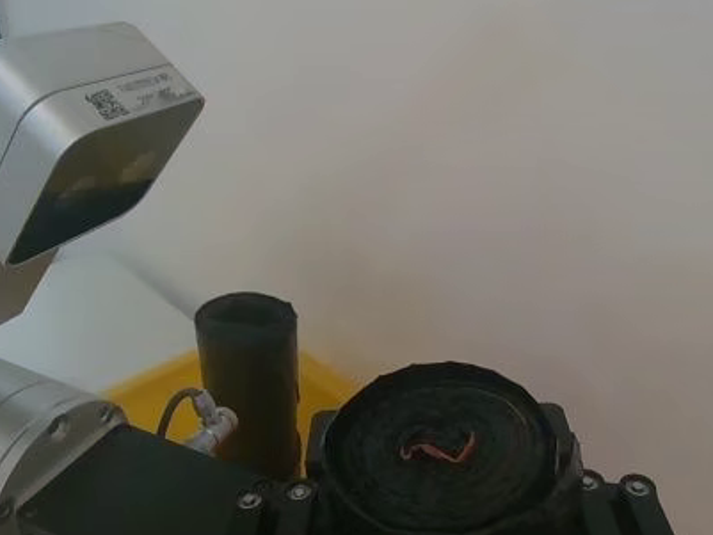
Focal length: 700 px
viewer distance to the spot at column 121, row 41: 17.8 cm
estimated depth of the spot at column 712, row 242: 25.7 cm
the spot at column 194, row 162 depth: 55.4 cm
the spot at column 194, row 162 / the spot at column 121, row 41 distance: 38.2 cm
